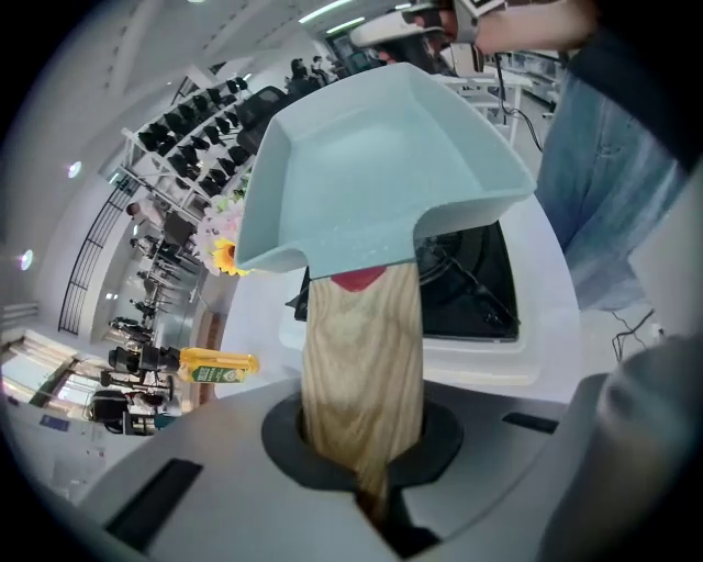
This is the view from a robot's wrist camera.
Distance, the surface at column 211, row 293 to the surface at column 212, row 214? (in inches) 94.0 inches
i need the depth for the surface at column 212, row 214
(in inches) 10.2 inches
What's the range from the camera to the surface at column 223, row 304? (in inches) 67.3 inches
